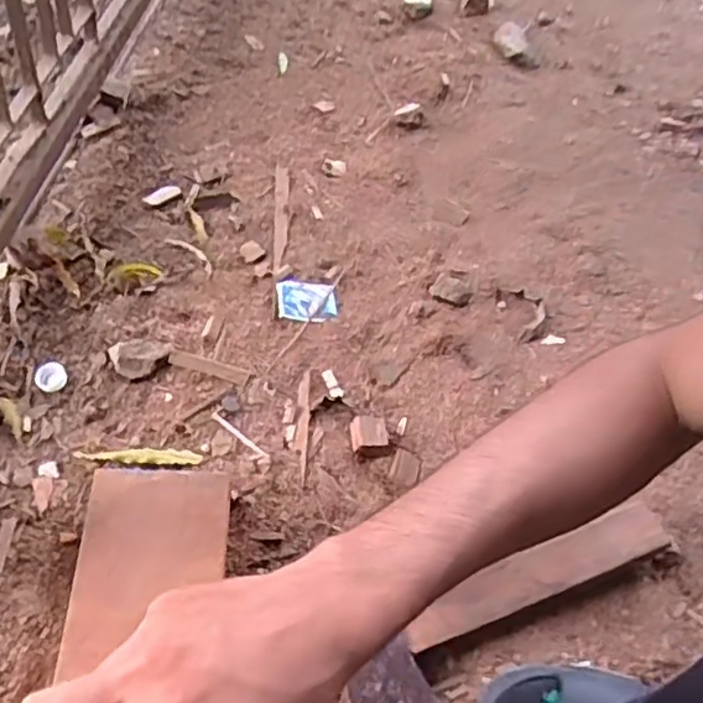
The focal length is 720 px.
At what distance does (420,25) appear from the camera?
1.221 m

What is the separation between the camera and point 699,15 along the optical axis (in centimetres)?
135.8

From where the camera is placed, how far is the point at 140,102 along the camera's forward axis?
1035 mm

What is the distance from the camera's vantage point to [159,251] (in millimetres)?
842

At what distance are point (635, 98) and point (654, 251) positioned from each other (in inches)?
13.49

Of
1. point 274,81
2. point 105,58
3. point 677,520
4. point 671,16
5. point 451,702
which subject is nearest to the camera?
point 451,702

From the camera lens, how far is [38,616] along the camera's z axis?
566mm

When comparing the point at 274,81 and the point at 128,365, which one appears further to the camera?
the point at 274,81

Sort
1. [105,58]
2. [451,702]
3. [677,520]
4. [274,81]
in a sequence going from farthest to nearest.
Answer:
1. [274,81]
2. [105,58]
3. [677,520]
4. [451,702]

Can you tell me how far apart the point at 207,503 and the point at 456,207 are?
555 millimetres

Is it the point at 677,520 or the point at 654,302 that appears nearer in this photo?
the point at 677,520

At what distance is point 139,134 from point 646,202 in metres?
0.701

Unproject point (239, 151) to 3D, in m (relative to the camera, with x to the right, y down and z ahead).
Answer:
(-0.152, -0.269, 0.963)

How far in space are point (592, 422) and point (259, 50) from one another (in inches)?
37.23

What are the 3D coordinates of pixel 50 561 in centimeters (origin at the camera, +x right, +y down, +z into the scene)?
(-26.0, 18.1, 59.3)

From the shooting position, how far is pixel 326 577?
31.7 centimetres

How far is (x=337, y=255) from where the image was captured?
86.6 centimetres

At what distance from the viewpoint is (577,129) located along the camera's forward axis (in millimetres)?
1102

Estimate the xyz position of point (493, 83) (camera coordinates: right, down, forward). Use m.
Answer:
(0.217, -0.415, 1.152)

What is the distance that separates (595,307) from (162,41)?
30.21 inches

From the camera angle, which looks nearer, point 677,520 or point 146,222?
point 677,520

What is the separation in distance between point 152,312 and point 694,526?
23.39 inches

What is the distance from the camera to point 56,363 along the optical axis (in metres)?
0.715
